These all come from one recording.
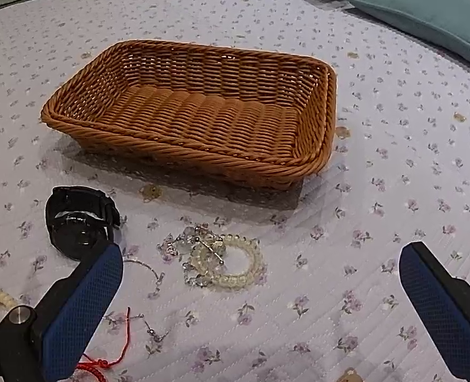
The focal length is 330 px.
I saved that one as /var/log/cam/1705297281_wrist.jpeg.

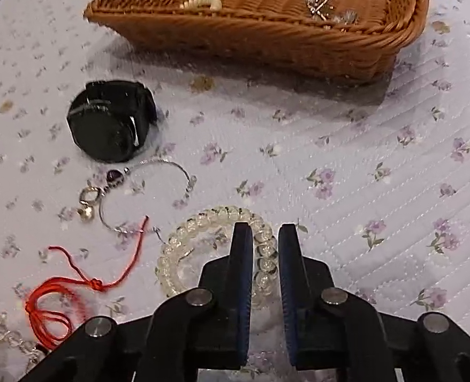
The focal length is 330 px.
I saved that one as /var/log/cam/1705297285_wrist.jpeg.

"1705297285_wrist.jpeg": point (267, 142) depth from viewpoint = 0.198 metres
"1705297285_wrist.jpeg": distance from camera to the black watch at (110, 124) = 0.192 metres
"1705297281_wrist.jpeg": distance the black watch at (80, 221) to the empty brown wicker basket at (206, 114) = 0.193 metres
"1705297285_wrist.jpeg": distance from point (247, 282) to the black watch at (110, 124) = 0.146 metres
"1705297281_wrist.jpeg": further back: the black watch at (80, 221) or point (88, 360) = the black watch at (80, 221)
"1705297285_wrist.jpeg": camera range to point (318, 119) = 0.201 metres
